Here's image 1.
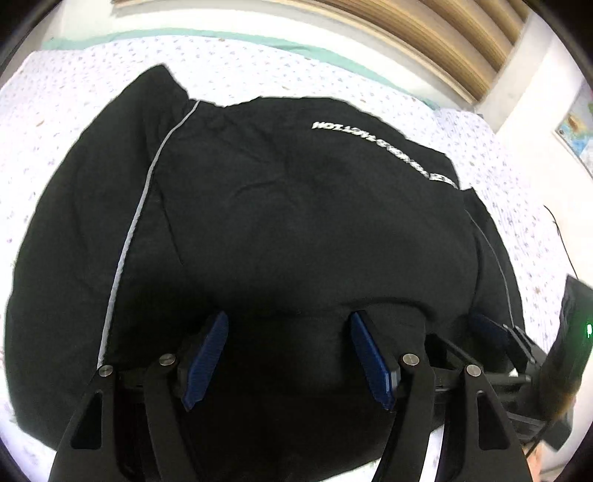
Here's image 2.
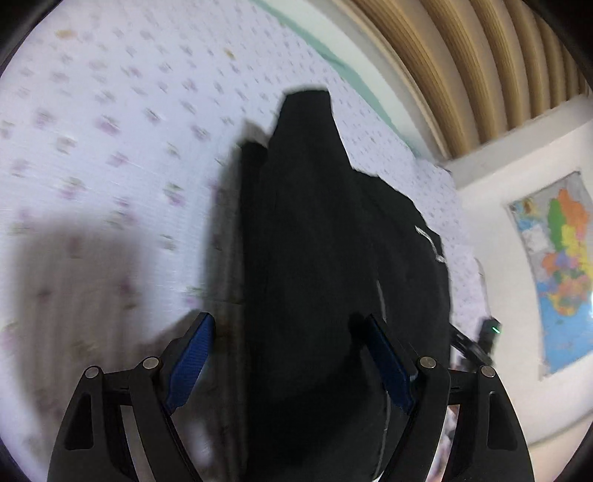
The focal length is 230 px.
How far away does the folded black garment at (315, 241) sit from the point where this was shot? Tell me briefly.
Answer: Depth: 12.6 cm.
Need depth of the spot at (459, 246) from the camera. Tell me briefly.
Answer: Estimated at 69.6 cm.
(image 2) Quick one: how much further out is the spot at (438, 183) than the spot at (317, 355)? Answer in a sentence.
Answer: I'd say 64.0 cm.
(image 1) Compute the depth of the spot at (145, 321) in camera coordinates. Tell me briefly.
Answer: Around 10.5 cm.
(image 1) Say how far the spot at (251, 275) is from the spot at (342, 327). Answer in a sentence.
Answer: They're about 5.5 cm apart.
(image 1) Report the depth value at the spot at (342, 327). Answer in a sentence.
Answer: It's about 11.3 cm away.
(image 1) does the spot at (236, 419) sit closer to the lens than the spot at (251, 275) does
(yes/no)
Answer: Yes.
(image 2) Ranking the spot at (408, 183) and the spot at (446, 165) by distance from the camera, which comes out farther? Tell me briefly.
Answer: The spot at (446, 165), I'd say.
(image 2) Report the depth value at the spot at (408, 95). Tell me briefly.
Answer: Approximately 58.9 cm.
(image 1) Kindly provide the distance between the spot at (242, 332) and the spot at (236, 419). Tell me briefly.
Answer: Close to 4.6 cm.
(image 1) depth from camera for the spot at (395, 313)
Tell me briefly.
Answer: Roughly 12.1 cm from the viewpoint.
